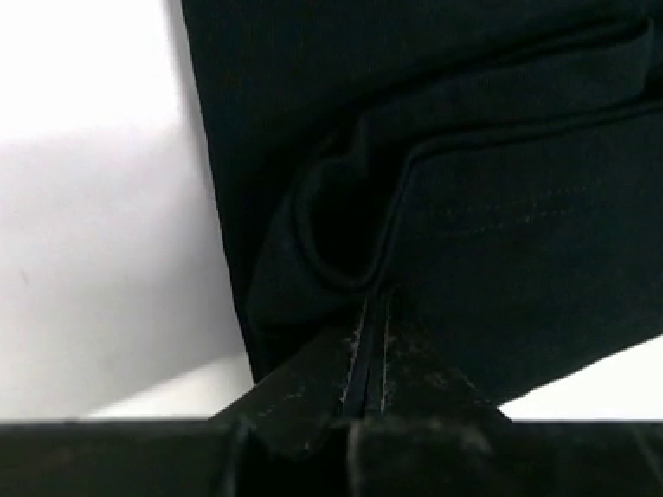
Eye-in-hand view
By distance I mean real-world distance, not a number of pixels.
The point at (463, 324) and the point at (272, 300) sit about 5.2 cm from each other.
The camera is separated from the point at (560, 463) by 3.2 cm.
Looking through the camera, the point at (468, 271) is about 15.6 cm away.
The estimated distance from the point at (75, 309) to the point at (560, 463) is 11.4 cm.
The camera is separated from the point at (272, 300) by 13.8 cm.
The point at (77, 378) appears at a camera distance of 13.8 cm.
